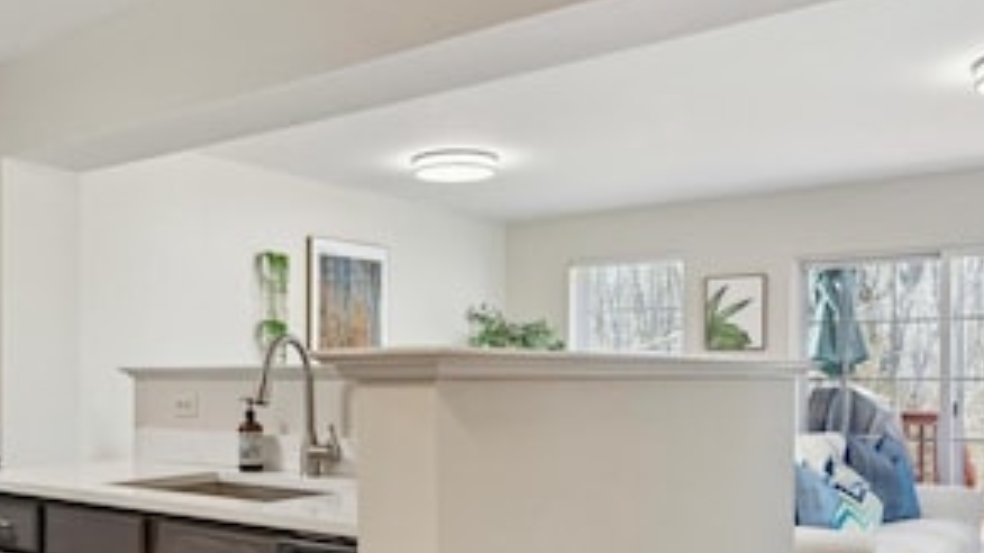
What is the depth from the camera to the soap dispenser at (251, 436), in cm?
308.8
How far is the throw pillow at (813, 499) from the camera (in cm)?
413.3
